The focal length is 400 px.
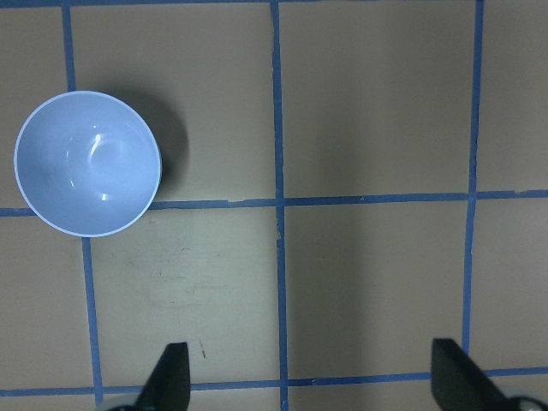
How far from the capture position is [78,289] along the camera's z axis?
50.0 cm

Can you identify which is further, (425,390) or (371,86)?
(425,390)

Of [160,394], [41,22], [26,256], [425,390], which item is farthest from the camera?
[425,390]

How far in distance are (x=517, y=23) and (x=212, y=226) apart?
0.444 m

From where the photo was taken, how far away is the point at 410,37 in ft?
1.553

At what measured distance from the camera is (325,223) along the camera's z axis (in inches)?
19.66

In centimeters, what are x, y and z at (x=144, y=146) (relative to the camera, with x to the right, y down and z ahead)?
(-15.4, -7.0, 46.4)

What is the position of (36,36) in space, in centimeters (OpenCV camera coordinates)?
(-27.9, -19.9, 45.9)

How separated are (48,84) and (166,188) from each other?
18.2 cm

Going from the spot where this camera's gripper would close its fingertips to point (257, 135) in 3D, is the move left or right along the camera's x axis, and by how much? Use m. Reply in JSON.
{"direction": "left", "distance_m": 0.035}

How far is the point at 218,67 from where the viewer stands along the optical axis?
1.545 ft

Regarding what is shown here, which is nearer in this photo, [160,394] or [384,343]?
[160,394]

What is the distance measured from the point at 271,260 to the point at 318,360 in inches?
5.83

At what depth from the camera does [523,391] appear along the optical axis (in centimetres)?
53.7

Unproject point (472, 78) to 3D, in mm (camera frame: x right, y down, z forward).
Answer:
(238, -157, 482)

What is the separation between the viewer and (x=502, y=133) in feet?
1.615

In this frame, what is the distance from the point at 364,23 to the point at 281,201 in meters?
0.234

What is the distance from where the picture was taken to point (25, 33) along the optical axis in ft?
1.503

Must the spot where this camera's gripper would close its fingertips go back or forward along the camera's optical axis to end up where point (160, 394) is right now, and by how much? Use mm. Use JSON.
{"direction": "back", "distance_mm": 48}

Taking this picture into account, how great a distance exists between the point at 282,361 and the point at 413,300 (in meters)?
0.189

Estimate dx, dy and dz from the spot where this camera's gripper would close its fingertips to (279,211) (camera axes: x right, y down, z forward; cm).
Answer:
(-0.8, -5.1, 33.5)

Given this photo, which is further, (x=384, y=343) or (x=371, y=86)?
(x=384, y=343)

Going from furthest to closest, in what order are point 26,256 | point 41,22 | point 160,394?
point 26,256, point 41,22, point 160,394

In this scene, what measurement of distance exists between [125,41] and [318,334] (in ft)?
1.413

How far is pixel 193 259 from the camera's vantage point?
1.638ft

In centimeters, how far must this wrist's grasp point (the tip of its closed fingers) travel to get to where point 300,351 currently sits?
38.4

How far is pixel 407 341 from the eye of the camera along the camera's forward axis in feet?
1.716
